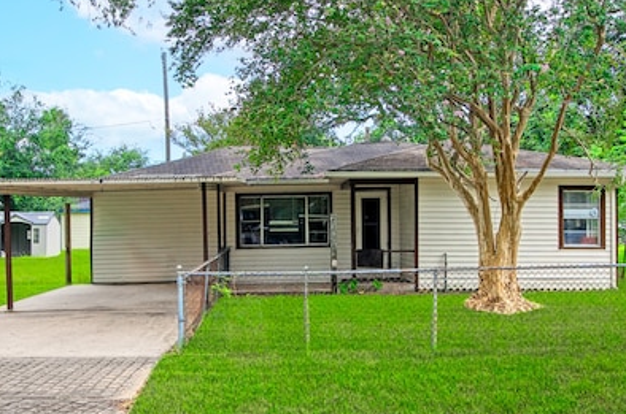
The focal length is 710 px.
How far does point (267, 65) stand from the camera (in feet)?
36.8

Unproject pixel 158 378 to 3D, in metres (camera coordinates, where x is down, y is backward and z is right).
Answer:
(1.61, -6.46, -1.45)

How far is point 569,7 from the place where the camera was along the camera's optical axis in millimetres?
8921

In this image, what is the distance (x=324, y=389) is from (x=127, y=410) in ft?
5.53

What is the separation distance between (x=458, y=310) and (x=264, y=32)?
530cm

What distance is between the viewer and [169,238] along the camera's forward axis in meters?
16.8

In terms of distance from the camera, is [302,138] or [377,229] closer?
[302,138]

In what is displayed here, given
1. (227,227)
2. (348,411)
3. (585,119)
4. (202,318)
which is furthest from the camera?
(227,227)

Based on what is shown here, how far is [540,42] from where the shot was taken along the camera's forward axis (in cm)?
965

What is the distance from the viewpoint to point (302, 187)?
16014 mm

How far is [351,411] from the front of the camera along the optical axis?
5.40 meters

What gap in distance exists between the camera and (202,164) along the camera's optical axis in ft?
54.6

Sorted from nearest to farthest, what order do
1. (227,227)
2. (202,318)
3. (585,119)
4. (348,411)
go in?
(348,411)
(202,318)
(585,119)
(227,227)

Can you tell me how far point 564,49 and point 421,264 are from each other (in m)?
6.66

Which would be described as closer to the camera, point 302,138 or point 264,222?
point 302,138

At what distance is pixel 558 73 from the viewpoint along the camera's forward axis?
30.4ft

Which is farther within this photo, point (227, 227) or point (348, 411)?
point (227, 227)

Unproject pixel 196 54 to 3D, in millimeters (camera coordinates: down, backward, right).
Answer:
(-2412, -11309, -1863)

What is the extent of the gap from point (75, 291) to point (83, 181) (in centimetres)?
455

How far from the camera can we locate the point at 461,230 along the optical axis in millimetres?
15035

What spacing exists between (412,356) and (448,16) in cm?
478

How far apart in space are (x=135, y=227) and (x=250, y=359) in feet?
33.5

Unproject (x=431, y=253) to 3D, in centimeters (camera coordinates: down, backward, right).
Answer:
(98, -1489, 247)
